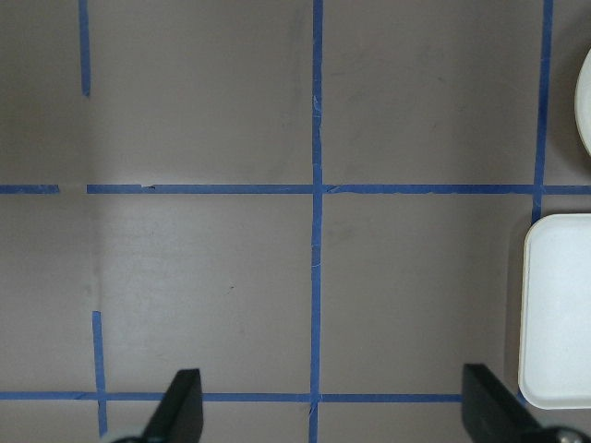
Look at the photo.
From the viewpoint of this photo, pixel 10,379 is 494 mm away.
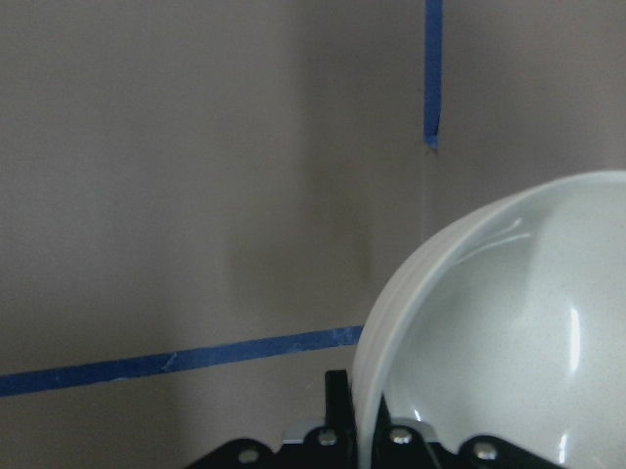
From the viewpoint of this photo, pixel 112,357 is 208 mm away.
